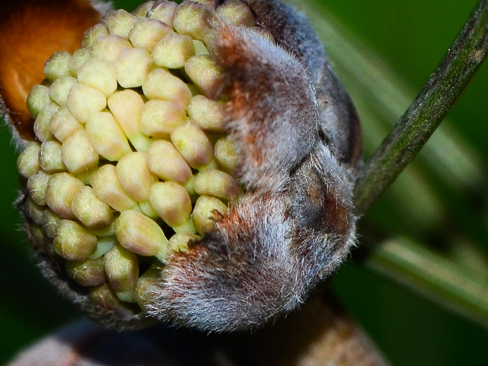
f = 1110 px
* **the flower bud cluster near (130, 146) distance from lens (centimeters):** 3.1
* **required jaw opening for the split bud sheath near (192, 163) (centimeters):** 1.0
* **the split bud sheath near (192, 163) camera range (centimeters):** 3.0
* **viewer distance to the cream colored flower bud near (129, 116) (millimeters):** 31
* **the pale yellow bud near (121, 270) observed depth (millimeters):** 31
